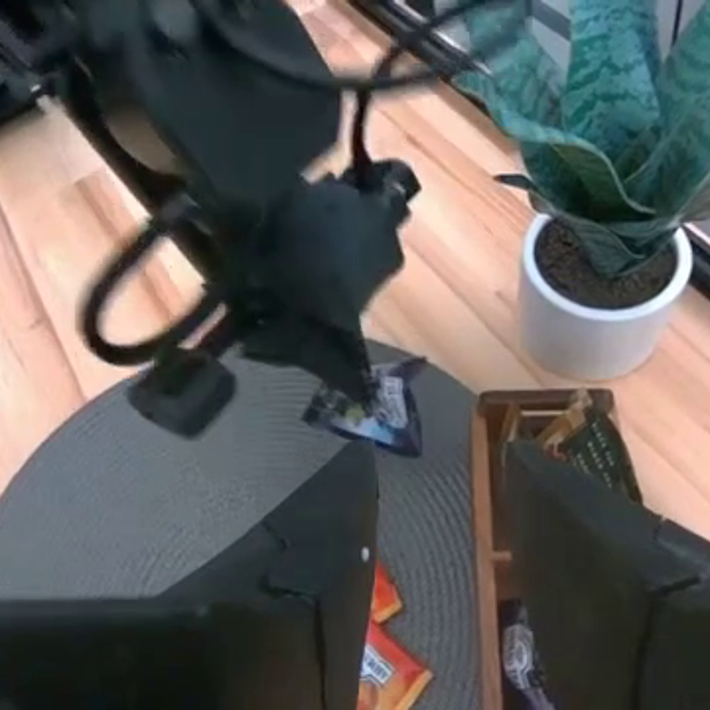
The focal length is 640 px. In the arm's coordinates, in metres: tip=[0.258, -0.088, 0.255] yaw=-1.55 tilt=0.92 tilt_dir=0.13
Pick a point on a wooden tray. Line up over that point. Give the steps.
Wooden tray: pixel (533, 407)
Spot straight below the gripper: (473, 658)
Offset right in the image ~ 0.039 m
Offset up in the image ~ 0.114 m
Image right, in the arm's axes = (cos(yaw), sin(yaw)) = (cos(-1.55), sin(-1.55)) = (0.021, -1.000)
Image up, in the arm's axes = (-sin(yaw), cos(yaw)) = (1.000, 0.021)
Move = offset right * image right + offset up * image up = 0.039 * (0.021, -1.000) + 0.114 * (1.000, 0.021) = (0.115, -0.037) m
Goal = tip + move = (0.258, -0.088) + (0.115, -0.037) = (0.373, -0.125) m
Length of the move = sqrt(0.115**2 + (-0.037)**2) = 0.121 m
Lined up to begin with (within 0.02 m)? 0.121 >= 0.02, so no
